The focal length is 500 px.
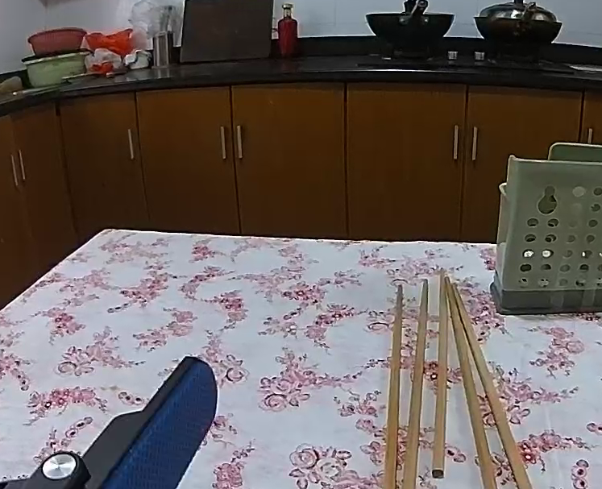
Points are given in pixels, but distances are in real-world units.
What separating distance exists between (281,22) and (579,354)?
190.4 cm

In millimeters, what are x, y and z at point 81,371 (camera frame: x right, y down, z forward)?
(-183, 102, 370)

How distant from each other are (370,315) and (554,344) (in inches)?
6.27

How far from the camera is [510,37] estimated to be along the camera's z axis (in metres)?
1.504

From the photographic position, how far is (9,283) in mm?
1557

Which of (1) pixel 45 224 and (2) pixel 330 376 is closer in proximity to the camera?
(2) pixel 330 376

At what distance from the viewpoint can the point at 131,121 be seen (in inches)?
66.59

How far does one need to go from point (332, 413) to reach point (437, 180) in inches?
52.35

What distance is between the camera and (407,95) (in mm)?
1457

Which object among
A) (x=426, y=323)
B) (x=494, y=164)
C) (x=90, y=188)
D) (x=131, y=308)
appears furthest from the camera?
(x=90, y=188)

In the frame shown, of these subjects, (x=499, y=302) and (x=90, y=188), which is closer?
(x=499, y=302)

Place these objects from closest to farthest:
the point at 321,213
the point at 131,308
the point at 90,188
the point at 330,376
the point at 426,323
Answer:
the point at 330,376 → the point at 426,323 → the point at 131,308 → the point at 321,213 → the point at 90,188

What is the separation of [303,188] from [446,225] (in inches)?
19.37

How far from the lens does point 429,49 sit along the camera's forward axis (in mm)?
1605

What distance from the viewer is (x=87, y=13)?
2.170 metres

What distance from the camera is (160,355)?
39.0 cm

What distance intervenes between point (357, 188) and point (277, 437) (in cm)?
136.0

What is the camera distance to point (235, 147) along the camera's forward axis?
5.385 feet

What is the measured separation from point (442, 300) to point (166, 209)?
4.953ft

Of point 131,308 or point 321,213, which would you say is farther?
point 321,213

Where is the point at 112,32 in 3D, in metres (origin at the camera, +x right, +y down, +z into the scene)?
(-0.980, -0.994, 2.173)

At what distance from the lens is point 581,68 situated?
161.2 centimetres

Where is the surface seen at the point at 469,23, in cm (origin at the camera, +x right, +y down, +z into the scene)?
(65.8, -91.1, 181.2)
